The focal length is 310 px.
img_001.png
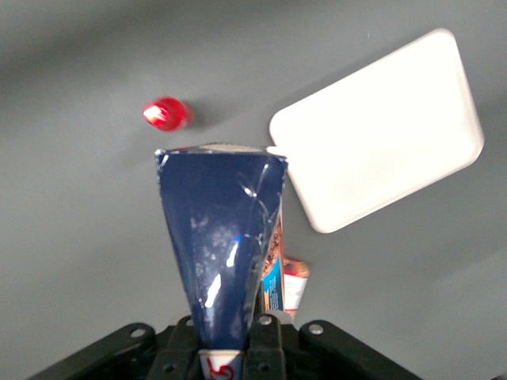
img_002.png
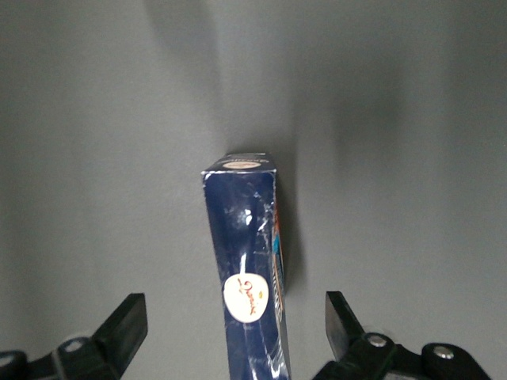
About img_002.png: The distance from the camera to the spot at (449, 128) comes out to 10.0 in.
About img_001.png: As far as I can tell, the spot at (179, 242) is 3.9 in from the camera.
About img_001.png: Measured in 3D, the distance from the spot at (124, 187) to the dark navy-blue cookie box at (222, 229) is 18.8 in.
